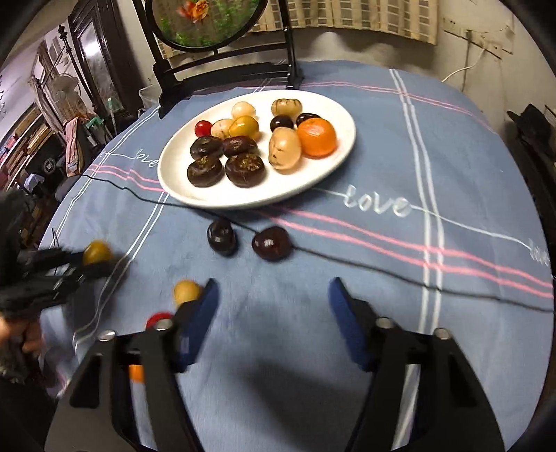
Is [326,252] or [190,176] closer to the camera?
[326,252]

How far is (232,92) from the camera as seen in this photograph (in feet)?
1.357

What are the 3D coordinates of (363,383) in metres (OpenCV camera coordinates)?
(0.062, 0.110, 0.111)

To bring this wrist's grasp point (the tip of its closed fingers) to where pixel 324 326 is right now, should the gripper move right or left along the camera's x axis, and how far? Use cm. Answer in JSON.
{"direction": "right", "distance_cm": 3.4}

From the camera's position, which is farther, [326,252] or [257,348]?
[326,252]

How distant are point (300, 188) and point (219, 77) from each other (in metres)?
0.427

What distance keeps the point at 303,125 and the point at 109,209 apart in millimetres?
314

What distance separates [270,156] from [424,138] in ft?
0.704

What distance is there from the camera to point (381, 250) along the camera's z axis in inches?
6.41

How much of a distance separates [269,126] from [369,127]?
14.4cm

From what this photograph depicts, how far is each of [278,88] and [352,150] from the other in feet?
0.904

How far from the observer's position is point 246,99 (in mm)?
318

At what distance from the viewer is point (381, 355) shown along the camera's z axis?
55 mm

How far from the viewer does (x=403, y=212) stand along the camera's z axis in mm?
175

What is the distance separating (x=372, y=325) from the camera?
0.071 metres

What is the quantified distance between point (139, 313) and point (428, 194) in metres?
0.318

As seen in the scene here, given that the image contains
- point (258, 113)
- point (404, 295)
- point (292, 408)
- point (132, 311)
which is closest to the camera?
point (292, 408)

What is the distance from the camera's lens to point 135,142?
0.384 m

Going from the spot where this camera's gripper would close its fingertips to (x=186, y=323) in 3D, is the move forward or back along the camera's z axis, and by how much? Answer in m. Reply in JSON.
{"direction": "back", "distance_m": 0.056}

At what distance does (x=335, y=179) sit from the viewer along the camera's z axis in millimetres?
217

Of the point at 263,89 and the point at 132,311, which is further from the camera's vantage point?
the point at 263,89

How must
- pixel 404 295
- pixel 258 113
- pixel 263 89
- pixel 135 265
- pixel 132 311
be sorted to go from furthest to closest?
1. pixel 263 89
2. pixel 258 113
3. pixel 135 265
4. pixel 132 311
5. pixel 404 295

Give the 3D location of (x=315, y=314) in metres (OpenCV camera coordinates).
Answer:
(0.030, 0.065, 0.148)

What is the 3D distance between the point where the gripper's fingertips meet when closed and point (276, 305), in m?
0.038

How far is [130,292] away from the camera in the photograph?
185 mm

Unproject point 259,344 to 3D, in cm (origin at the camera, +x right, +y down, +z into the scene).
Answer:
(-1.2, 8.7, 14.2)

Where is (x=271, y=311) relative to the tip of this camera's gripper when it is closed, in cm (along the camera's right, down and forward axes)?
(-0.4, 2.9, 2.7)
